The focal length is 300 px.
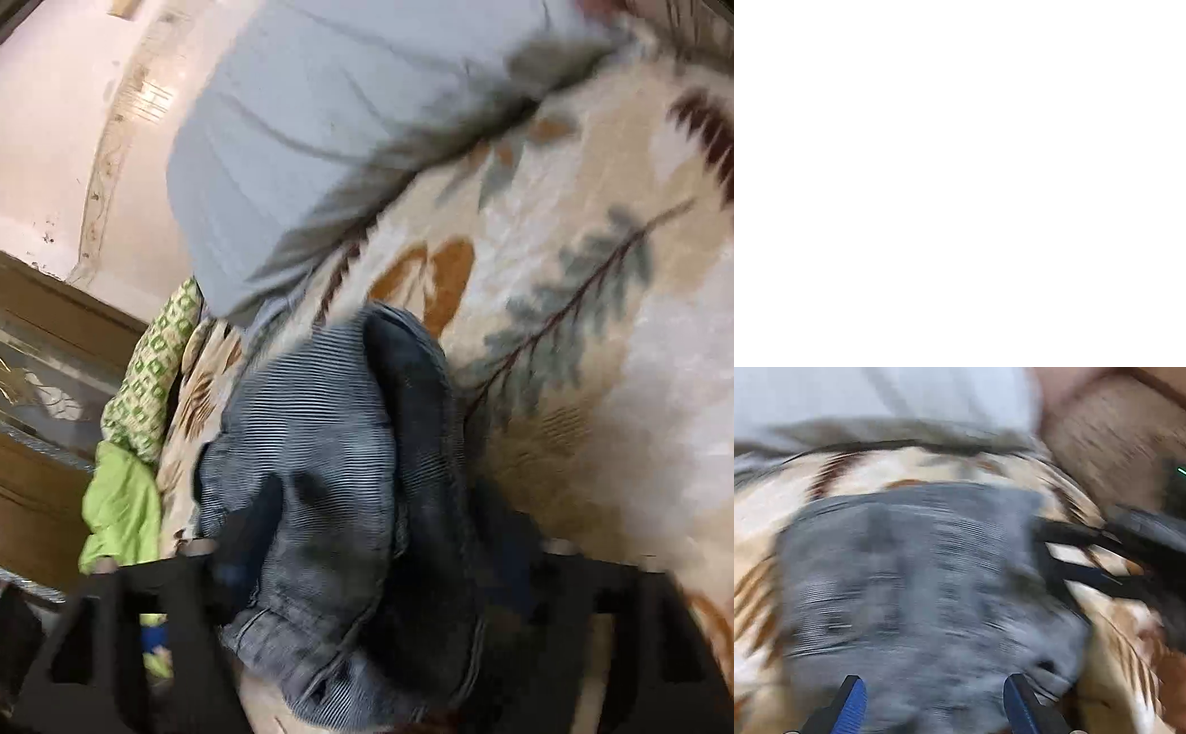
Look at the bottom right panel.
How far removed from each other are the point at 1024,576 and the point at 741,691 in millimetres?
240

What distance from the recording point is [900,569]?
0.20 meters

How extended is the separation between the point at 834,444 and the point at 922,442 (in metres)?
0.14

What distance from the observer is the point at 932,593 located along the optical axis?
198 mm

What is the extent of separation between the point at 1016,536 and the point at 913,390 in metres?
0.32

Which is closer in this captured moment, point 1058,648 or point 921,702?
point 921,702

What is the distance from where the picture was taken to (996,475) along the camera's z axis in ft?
1.66

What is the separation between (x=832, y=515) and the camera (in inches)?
8.96

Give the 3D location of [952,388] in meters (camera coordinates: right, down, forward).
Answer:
(-0.007, -0.274, 0.444)

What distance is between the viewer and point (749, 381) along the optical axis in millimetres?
292

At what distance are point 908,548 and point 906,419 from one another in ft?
0.95

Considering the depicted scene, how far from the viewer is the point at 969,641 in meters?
0.19

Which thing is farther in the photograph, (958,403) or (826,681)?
(958,403)

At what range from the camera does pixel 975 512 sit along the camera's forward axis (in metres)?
0.24

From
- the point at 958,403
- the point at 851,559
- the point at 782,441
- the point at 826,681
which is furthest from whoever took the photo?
the point at 958,403

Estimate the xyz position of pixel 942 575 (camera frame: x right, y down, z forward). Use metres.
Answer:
(-0.012, 0.017, 0.207)

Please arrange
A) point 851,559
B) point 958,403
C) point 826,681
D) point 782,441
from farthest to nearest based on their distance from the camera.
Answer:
point 958,403 > point 782,441 > point 851,559 > point 826,681

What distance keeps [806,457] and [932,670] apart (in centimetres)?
37.3

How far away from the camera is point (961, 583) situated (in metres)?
0.21

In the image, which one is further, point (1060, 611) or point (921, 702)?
point (1060, 611)

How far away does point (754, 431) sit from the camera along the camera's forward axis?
1.011 feet

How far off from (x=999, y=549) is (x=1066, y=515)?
284 millimetres

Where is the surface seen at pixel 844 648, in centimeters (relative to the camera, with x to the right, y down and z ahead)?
(-7.1, 5.9, 16.6)
